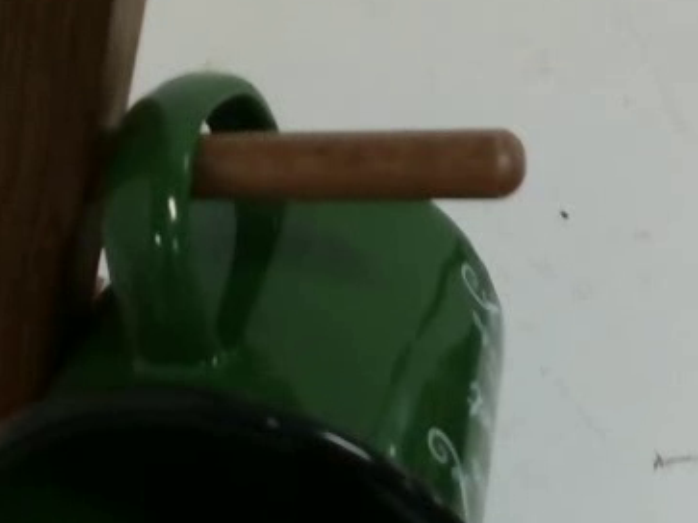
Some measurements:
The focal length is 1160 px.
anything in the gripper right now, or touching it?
No gripper contact visible
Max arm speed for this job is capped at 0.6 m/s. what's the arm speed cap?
0.6 m/s
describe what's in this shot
A shiny green mug with white decoration has its handle looped over a brown wooden peg, with a pale, lightly marked surface behind it.
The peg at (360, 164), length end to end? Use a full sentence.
The overall length of the peg at (360, 164) works out to 4.6 centimeters.
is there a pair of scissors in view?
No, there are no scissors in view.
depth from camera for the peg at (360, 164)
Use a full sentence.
Along the camera's viewing axis, the peg at (360, 164) is 15.8 centimeters out.
